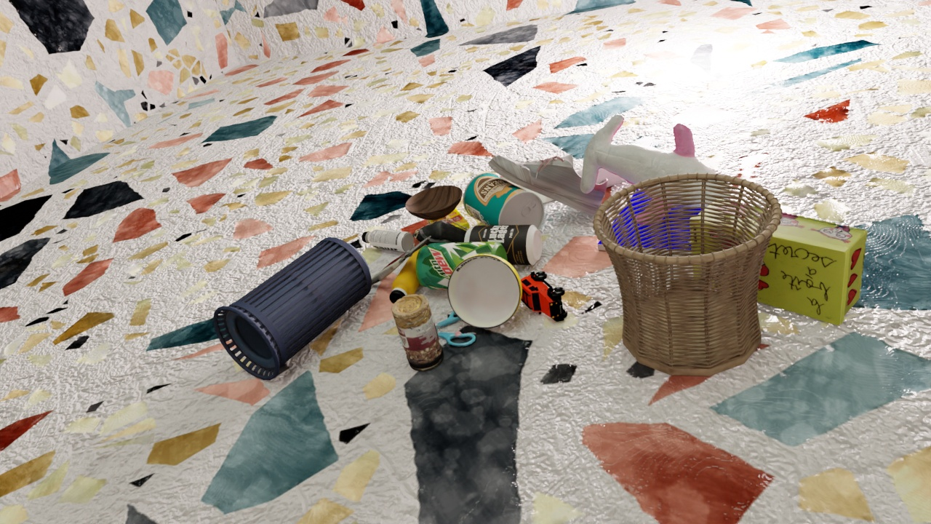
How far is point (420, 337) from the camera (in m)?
0.97
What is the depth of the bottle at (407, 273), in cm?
120.7
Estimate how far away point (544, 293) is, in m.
1.03
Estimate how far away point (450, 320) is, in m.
1.07
